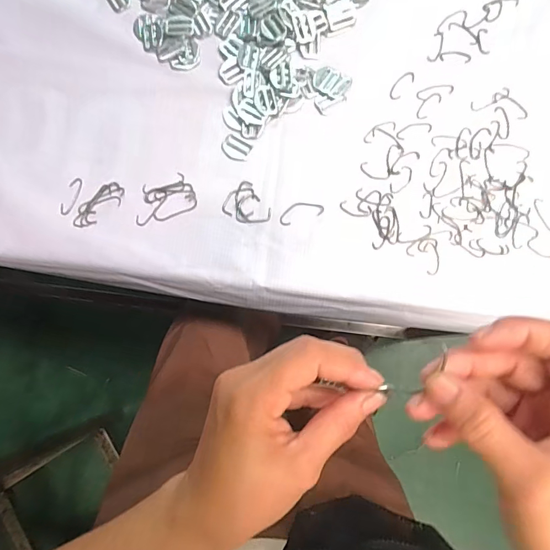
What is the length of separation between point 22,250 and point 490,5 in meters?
0.567

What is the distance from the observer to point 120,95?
17.69 inches

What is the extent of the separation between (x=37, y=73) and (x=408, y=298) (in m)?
0.459

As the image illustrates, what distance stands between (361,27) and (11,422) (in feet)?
4.197

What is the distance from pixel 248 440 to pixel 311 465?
36 mm

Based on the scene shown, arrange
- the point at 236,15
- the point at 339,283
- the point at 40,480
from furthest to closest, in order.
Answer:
1. the point at 40,480
2. the point at 236,15
3. the point at 339,283

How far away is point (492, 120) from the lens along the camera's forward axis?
438mm

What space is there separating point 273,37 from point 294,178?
0.160 metres

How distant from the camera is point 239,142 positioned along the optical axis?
438 millimetres

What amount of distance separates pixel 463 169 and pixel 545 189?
0.085 metres

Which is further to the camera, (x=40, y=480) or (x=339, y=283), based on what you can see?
(x=40, y=480)

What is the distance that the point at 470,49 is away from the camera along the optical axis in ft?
1.488

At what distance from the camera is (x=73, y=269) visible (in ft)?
1.393

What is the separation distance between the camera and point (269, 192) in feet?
1.402

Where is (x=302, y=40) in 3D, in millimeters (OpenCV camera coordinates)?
(30, -253, 451)

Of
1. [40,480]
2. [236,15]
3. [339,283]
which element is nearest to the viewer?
[339,283]

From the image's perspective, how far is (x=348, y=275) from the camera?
41.3cm

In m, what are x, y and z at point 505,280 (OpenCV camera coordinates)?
(0.226, 0.005, 0.409)

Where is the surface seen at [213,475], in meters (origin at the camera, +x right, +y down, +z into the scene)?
(-0.029, 0.094, 0.195)

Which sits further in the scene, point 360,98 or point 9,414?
point 9,414

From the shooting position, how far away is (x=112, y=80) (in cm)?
45.1

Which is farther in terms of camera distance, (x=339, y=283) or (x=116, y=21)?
(x=116, y=21)

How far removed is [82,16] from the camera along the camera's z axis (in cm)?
46.9
